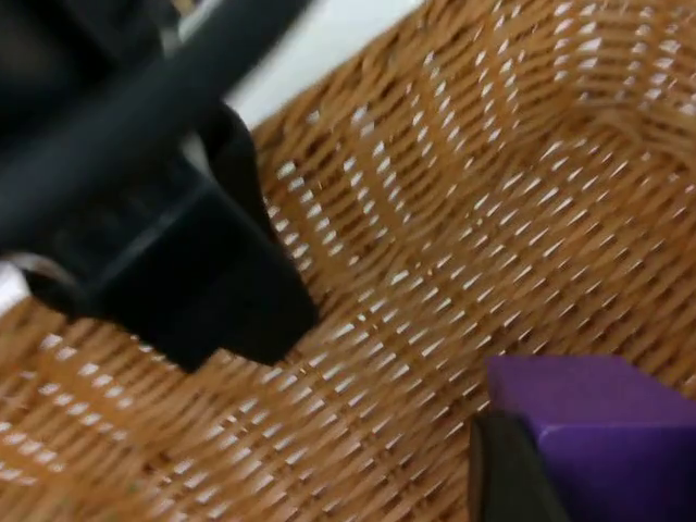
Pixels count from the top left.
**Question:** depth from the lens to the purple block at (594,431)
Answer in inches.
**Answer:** 4.4 inches

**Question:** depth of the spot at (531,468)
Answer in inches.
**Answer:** 3.7 inches

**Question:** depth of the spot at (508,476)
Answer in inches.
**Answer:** 3.6 inches

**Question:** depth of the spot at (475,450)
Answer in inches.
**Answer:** 4.2 inches

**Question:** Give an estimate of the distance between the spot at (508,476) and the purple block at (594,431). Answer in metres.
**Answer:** 0.027 metres

